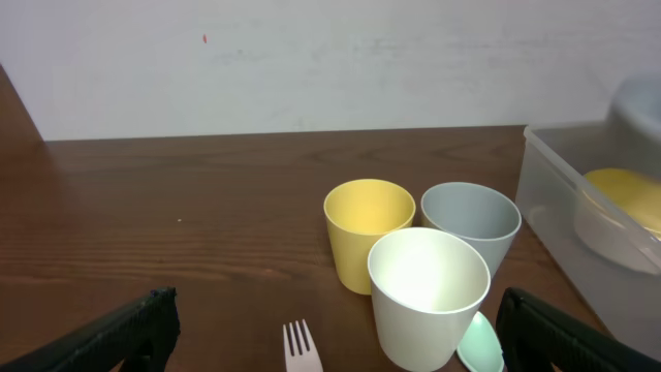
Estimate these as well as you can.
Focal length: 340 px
[request] If every pixel's y were replaced by height minus y, which side would the container located at (604, 251) land on, left or right?
A) right
B) left
[reply] A
[request] If the image were mistakenly rotated a full 360 degrees, which side of centre would the container located at (604, 251) land on, right or left?
A) right
B) left
[reply] A
